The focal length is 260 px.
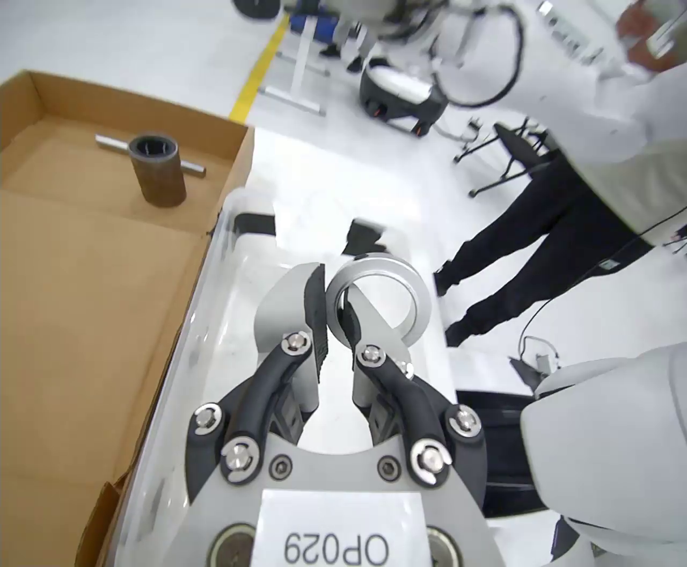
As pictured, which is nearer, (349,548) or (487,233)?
(349,548)

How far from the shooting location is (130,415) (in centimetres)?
17.6

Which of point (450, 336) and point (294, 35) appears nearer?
point (450, 336)

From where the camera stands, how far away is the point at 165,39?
1757 millimetres

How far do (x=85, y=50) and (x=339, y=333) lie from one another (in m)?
2.580

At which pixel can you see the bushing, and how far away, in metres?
(158, 172), 0.284 metres

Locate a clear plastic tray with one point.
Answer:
(214,322)

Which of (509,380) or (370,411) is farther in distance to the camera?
(509,380)

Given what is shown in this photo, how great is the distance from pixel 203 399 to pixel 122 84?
2064 millimetres

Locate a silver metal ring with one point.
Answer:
[378,292]

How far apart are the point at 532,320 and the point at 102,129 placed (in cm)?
194.4

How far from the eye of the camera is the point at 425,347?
1.157ft

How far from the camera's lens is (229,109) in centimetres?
156.7

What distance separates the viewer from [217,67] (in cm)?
176.9

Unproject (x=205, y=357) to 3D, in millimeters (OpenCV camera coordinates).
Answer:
(-114, 62, 228)

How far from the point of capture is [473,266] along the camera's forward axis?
1.022 meters

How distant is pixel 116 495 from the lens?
0.132 m

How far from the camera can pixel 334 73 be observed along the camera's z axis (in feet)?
7.856

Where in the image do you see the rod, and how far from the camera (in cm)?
[110,142], 33.7 cm

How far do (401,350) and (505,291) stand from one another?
1045 millimetres

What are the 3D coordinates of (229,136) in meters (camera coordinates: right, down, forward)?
(-0.152, -0.225, 0.372)
